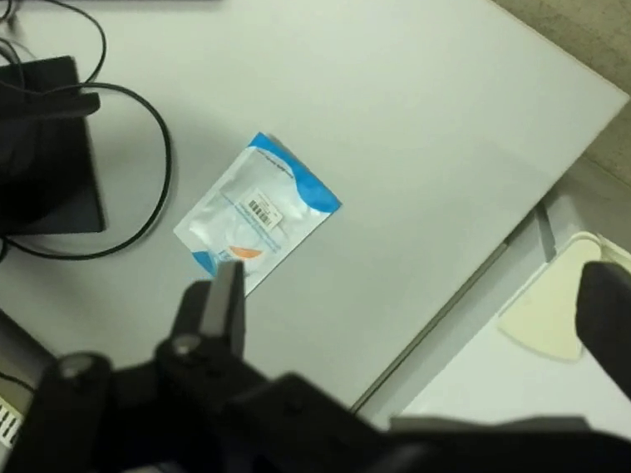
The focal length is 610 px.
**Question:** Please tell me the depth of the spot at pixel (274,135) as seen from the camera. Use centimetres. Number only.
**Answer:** 73.4

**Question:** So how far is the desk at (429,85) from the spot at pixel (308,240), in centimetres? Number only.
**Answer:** 23.3

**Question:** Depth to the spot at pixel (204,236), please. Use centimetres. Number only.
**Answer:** 79.7

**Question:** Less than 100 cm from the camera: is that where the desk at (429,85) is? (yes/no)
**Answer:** yes

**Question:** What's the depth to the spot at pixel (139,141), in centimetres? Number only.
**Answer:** 79.6

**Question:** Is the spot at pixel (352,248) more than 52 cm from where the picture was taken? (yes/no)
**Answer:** yes

